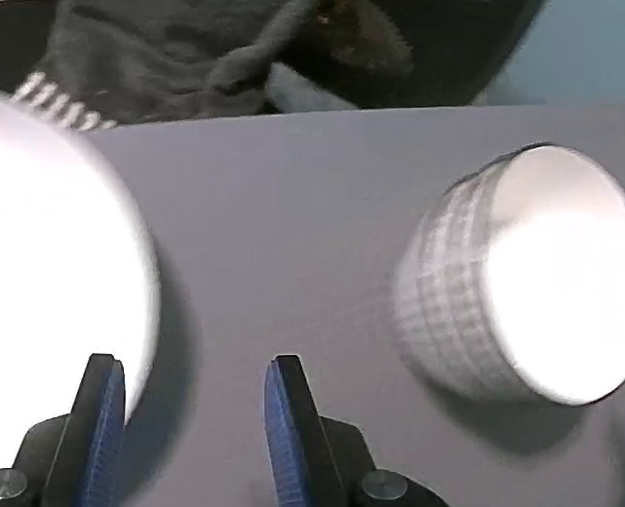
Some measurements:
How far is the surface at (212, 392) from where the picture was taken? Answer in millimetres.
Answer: Approximately 259 mm.
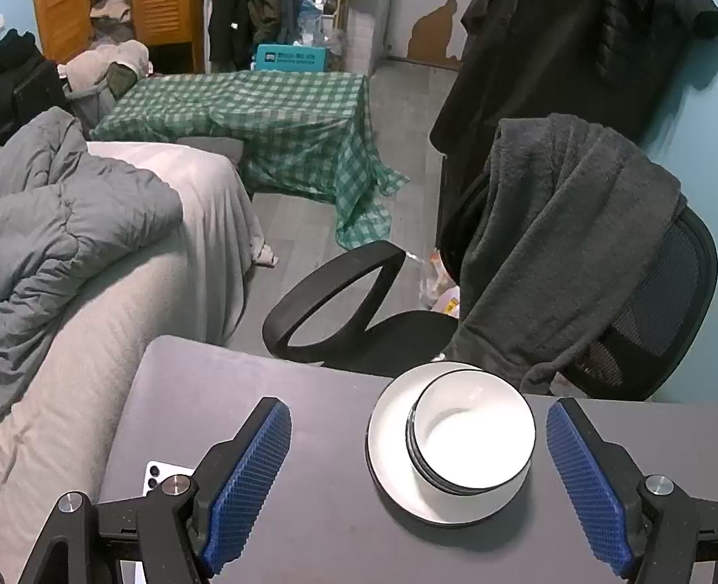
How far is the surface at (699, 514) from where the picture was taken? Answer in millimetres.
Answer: Approximately 55 mm.
